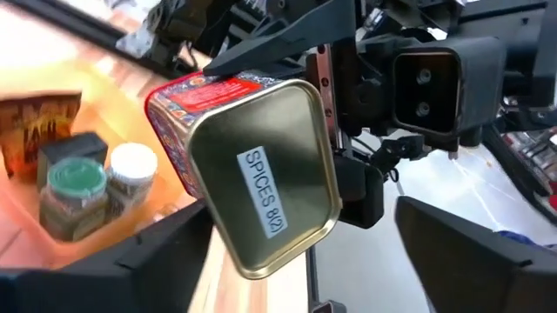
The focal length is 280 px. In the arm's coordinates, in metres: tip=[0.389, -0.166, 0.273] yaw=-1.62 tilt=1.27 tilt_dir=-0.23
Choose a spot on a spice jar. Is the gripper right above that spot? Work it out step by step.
Spice jar: at (74, 198)
Where the gripper would land: (306, 208)
Gap right in the picture ≈ -0.117 m
Gap up in the picture ≈ 0.093 m
Picture right, in the arm's axes = (cos(yaw), sin(yaw)) = (cos(-1.62), sin(-1.62)) = (-0.049, -0.999)
Picture up, in the arm's axes = (-sin(yaw), cos(yaw)) = (0.999, -0.049)
Move = gap right · picture right + gap up · picture up = -0.117 · (-0.049, -0.999) + 0.093 · (0.999, -0.049) = (0.099, 0.112) m
Target = tip + move = (0.389, -0.166) + (0.099, 0.112) = (0.488, -0.054) m
Distance to move = √(0.099² + 0.112²) = 0.149 m
Lined up (within 0.02 m)? 0.149 ≥ 0.02, so no
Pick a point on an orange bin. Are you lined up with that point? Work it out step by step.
Orange bin: at (110, 116)
Where the gripper would land: (306, 208)
Gap right in the picture ≈ -0.172 m
Gap up in the picture ≈ 0.313 m
Picture right, in the arm's axes = (cos(yaw), sin(yaw)) = (cos(-1.62), sin(-1.62)) = (-0.049, -0.999)
Picture up, in the arm's axes = (-sin(yaw), cos(yaw)) = (0.999, -0.049)
Move = gap right · picture right + gap up · picture up = -0.172 · (-0.049, -0.999) + 0.313 · (0.999, -0.049) = (0.321, 0.156) m
Target = tip + move = (0.389, -0.166) + (0.321, 0.156) = (0.710, -0.010) m
Distance to move = √(0.321² + 0.156²) = 0.357 m
Lined up (within 0.02 m)? 0.357 ≥ 0.02, so no
